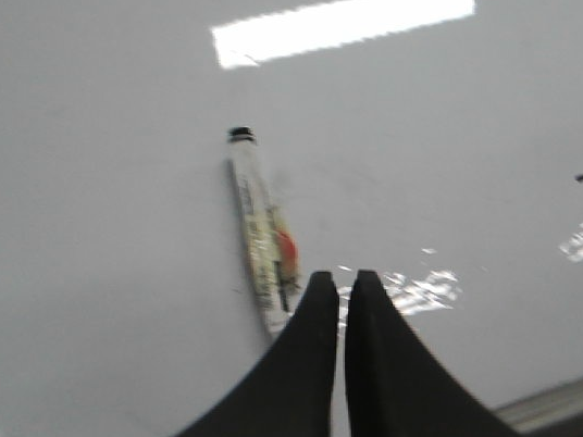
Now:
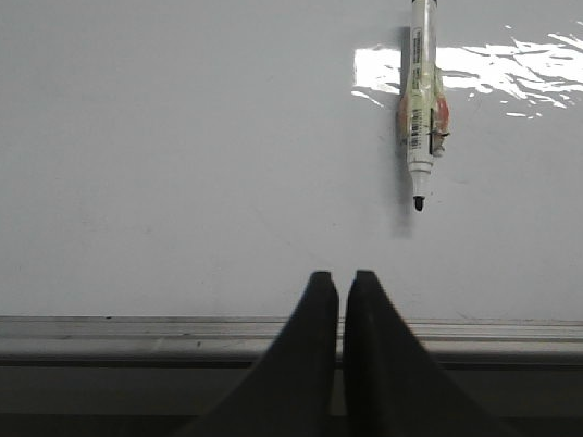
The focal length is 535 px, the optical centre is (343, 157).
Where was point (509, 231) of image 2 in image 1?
hidden
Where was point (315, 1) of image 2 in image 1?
[129, 155]
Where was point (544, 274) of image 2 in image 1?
hidden
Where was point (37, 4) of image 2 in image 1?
out of view
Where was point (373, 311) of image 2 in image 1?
on the gripper
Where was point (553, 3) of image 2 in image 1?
[371, 96]
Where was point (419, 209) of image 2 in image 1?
hidden
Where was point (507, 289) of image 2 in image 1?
hidden
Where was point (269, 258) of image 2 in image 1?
out of view
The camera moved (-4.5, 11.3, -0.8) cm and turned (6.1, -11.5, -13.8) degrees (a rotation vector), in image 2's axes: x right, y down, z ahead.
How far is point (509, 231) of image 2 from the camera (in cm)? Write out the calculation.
Same point in image 1: hidden, so can't triangulate
Estimated depth ~ 30.9 cm
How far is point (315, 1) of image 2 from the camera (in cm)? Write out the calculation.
Same point in image 1: (129, 155)
Lens distortion: small
Corrected for the turn = (129, 155) rotated by (-6.1, 11.5, 13.8) degrees = (244, 174)
Disparity in y = 174 - 1 = 173 px
Pixels from centre = 174 - 157 = 17 px
Depth = (focal length * move down - pixels from centre * move ahead) / disparity = (535 * 11.3 - 17 * (-0.8)) / 173 = (6045.5 - (-13.6)) / 173 = 6059.1 / 173 = 35.0 cm
